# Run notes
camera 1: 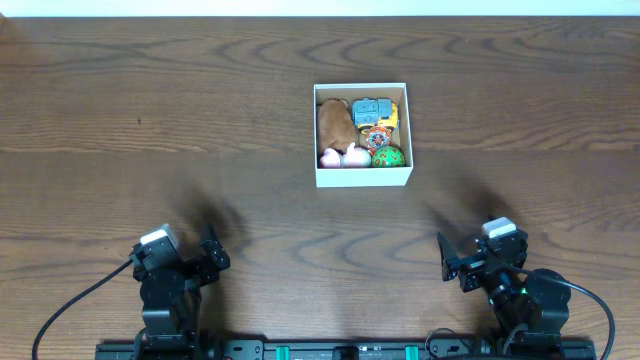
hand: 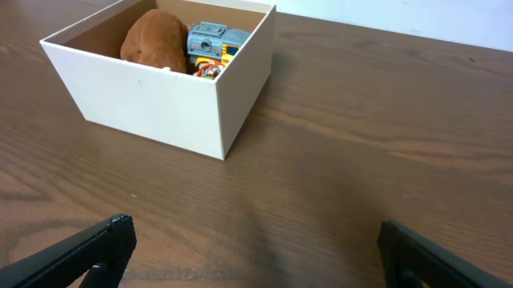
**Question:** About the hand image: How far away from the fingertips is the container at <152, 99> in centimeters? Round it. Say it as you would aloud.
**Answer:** nineteen centimetres

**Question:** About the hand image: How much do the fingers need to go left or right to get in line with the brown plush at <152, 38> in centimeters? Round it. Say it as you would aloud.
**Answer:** left: twelve centimetres

